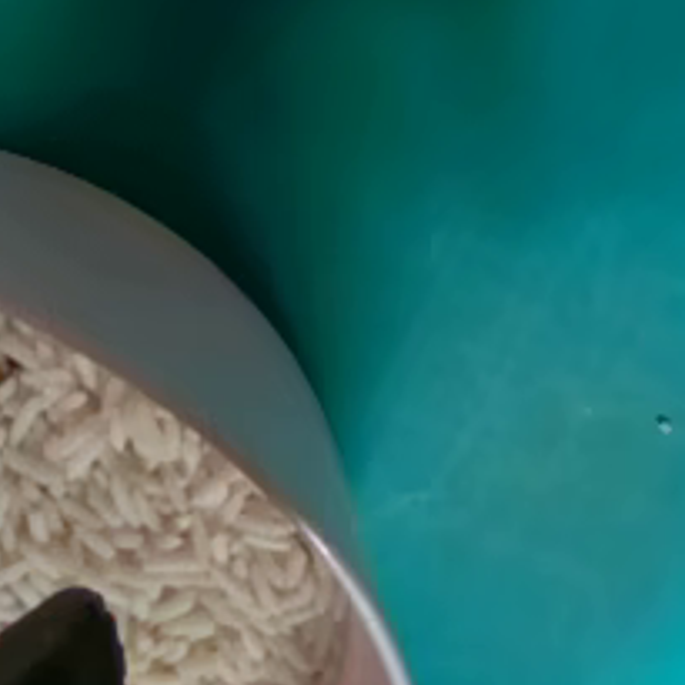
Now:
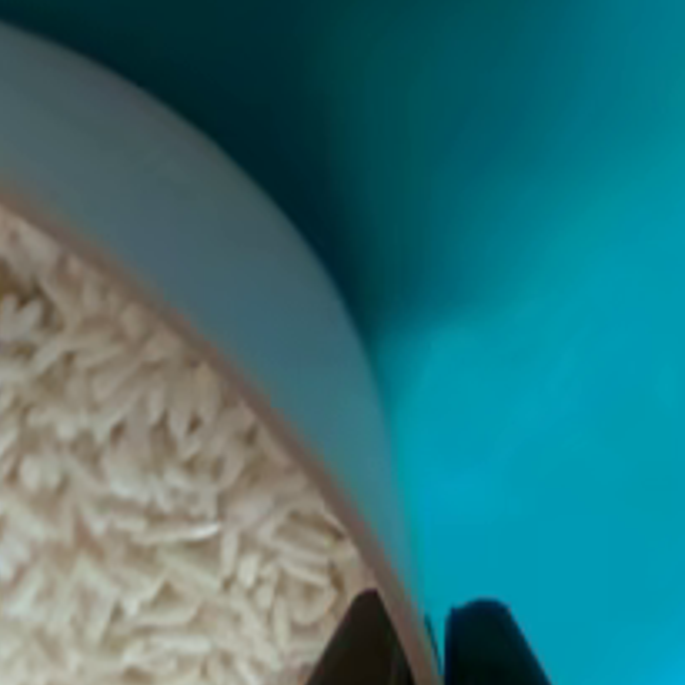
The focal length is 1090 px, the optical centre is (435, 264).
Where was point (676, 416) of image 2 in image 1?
[595, 434]
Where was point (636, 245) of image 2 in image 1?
[547, 288]
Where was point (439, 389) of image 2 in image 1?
[386, 421]
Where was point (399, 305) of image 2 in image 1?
[346, 350]
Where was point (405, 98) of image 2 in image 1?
[340, 173]
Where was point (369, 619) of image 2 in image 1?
on the gripper
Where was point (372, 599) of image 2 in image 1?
on the gripper
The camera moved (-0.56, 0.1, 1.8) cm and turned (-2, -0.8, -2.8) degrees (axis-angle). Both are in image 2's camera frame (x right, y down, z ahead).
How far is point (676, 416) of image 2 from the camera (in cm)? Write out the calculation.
Match in image 1: (595, 434)
Lens distortion: small
Corrected for the turn = (595, 434) rotated by (2, 0.8, 2.8) degrees = (602, 403)
Parallax in x = 602 − 676 = -74 px
Pixels from centre = 602 − 435 = 167 px
Depth = (focal length × move right − pixels from centre × move ahead) / parallax = (1090 × (-0.56) − 167 × 1.8) / (-74) = (-610.4 − 300.6) / (-74) = -911 / (-74) = 12.3 cm
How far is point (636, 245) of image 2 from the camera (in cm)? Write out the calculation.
Match in image 1: (547, 288)
Lens distortion: small
Corrected for the turn = (547, 288) rotated by (2, 0.8, 2.8) degrees = (562, 256)
Parallax in x = 562 − 636 = -74 px
Pixels from centre = 562 − 435 = 127 px
Depth = (focal length × move right − pixels from centre × move ahead) / parallax = (1090 × (-0.56) − 127 × 1.8) / (-74) = (-610.4 − 228.6) / (-74) = -839 / (-74) = 11.3 cm
